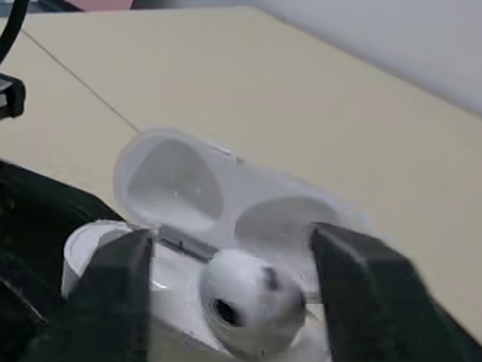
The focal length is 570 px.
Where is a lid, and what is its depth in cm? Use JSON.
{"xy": [176, 181], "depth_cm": 12.8}
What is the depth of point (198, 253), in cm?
11.6
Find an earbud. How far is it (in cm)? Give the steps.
Pixel: (253, 304)
Endpoints: (201, 274), (294, 337)
Size in the image = √((294 − 201)² + (337 − 274)²) = 112 px
Real size ≈ 1.8 cm
Depth = focal length × real size ÷ size in the image = 570 × 1.8 ÷ 112 = 9.2 cm
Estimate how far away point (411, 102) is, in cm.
63.4
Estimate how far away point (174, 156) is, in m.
0.126
